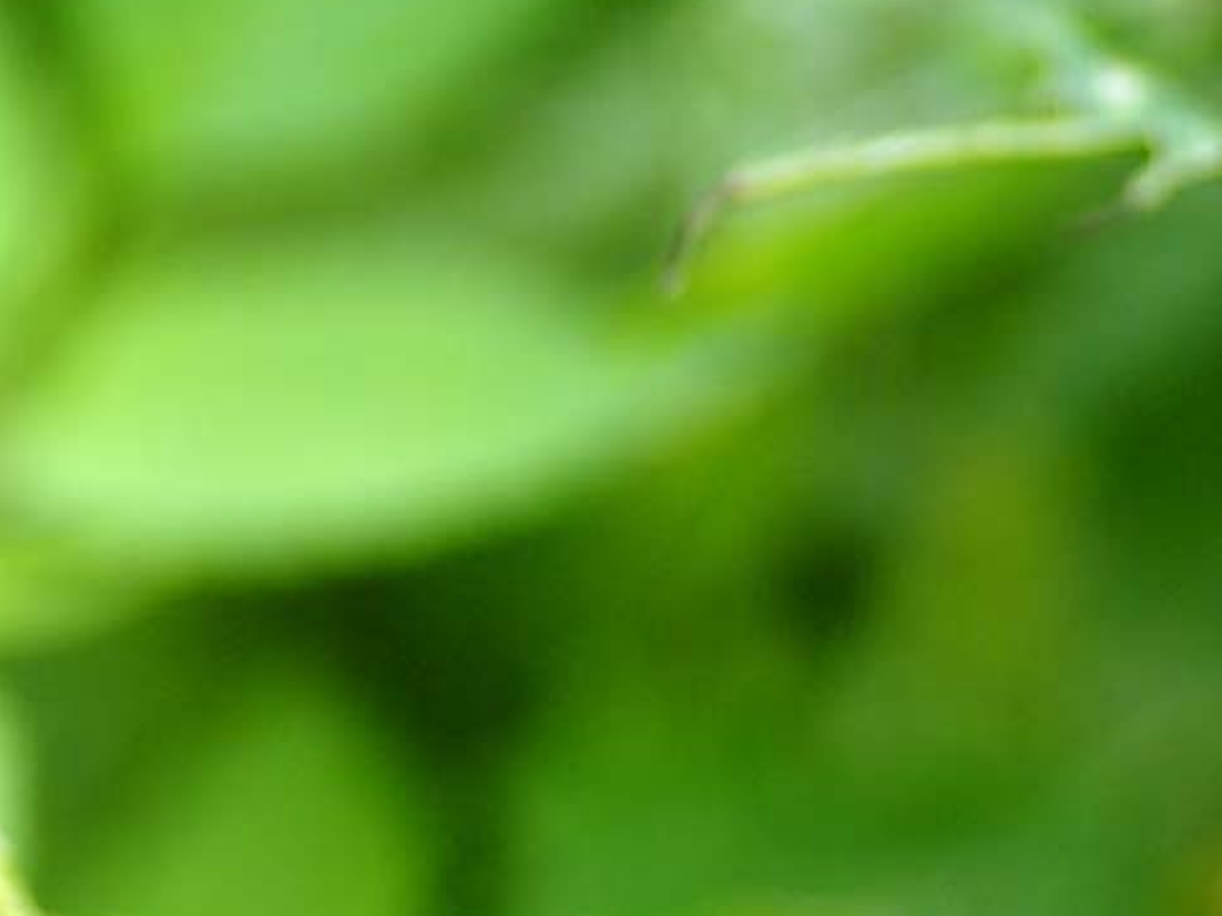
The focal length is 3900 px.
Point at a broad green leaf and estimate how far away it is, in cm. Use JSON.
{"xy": [332, 401], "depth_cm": 33.8}
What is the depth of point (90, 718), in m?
0.39
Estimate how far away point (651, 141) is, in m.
0.38
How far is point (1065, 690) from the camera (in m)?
0.37
